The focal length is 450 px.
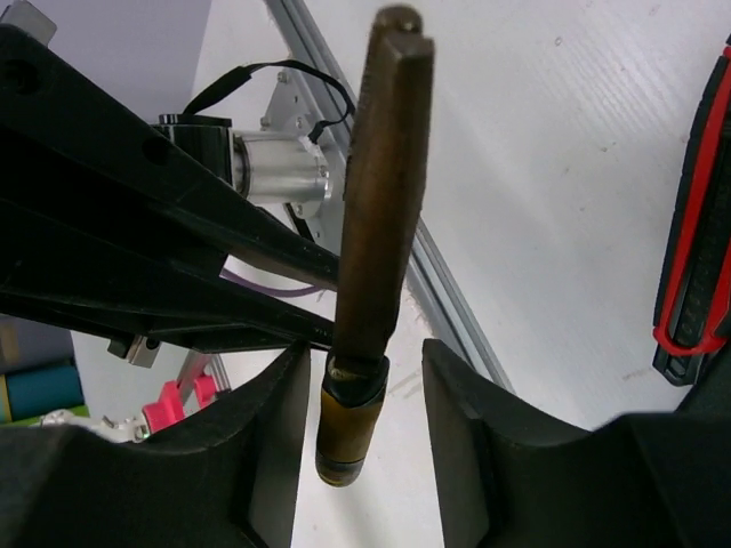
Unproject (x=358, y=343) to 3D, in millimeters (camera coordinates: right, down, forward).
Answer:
(-3, 16, 109)

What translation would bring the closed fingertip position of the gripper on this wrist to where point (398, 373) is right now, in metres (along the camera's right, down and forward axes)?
(0.025, 0.060, 0.238)

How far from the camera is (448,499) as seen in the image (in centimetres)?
9.2

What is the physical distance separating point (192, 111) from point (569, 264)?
11.57 inches

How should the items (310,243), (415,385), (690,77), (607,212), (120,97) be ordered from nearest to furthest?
1. (310,243)
2. (690,77)
3. (607,212)
4. (415,385)
5. (120,97)

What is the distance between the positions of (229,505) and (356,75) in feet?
1.223

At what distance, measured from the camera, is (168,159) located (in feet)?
0.406

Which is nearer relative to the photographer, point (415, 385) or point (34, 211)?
point (34, 211)

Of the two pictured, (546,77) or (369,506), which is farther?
(369,506)

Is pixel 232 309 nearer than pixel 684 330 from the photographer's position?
Yes

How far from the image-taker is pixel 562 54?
0.237 metres

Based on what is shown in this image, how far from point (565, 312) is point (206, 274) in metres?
0.209

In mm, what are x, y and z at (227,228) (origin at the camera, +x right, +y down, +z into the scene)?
(-41, -14, 128)

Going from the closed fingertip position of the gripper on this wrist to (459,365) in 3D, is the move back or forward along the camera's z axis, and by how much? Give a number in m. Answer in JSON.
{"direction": "back", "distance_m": 0.035}

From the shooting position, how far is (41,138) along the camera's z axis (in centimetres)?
10.6

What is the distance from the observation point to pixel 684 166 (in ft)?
0.629

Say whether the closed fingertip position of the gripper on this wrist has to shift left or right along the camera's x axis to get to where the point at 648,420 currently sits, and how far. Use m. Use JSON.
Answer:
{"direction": "right", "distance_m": 0.023}

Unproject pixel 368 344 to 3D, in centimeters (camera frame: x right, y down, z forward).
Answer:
(-0.1, 1.6, 10.9)

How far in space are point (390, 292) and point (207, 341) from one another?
10.0 centimetres

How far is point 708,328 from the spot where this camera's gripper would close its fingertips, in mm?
154

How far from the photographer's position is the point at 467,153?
29.8 centimetres

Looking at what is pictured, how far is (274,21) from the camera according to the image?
1.467 feet

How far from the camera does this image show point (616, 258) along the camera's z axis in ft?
0.765

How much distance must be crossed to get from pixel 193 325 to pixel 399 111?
4.50 inches

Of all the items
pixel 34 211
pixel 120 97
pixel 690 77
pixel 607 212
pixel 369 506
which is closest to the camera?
pixel 34 211

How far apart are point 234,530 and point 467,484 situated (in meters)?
0.037

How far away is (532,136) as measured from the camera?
259mm
